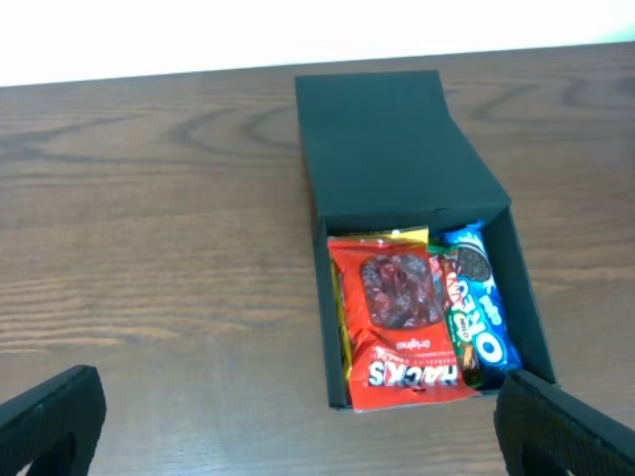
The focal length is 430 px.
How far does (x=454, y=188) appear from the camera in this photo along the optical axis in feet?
1.509

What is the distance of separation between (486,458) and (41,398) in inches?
18.38

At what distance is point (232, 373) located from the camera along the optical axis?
0.444 m

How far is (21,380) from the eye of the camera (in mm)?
423

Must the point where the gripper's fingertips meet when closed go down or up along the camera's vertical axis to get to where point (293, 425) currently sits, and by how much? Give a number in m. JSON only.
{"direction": "down", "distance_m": 0.155}

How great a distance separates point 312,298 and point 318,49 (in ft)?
1.125

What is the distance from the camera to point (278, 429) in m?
0.430

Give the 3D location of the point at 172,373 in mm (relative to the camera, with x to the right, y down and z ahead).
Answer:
(-151, 141, 439)

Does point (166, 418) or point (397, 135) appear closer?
point (166, 418)

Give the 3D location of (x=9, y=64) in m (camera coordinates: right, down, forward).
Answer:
(-0.395, -0.224, 0.528)

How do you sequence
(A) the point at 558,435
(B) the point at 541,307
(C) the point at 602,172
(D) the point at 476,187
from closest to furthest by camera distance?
(A) the point at 558,435
(D) the point at 476,187
(B) the point at 541,307
(C) the point at 602,172

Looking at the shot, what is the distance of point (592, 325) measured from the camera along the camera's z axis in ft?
1.626

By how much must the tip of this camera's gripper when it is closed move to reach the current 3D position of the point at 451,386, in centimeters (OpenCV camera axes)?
(12.5, 9.9, 29.3)

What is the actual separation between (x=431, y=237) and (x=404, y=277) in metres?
0.089

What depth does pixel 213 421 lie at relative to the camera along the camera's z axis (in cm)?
42.7

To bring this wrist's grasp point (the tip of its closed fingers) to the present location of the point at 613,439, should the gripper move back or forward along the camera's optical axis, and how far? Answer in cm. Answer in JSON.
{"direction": "back", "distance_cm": 3.0}

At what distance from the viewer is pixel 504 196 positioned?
45.4 cm

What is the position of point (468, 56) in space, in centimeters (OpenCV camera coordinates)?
(21.6, -26.1, 62.4)

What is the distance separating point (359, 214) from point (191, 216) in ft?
0.663

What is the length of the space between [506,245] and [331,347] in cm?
21.2

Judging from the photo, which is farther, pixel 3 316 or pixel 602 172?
pixel 602 172

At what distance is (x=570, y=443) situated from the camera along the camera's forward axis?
0.072 meters

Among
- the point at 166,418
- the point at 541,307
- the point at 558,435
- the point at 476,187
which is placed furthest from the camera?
the point at 541,307

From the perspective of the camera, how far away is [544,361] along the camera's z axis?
409mm

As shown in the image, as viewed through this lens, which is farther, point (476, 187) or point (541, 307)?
point (541, 307)

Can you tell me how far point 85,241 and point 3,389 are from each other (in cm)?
17.1

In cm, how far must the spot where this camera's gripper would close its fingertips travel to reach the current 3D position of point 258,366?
37.2
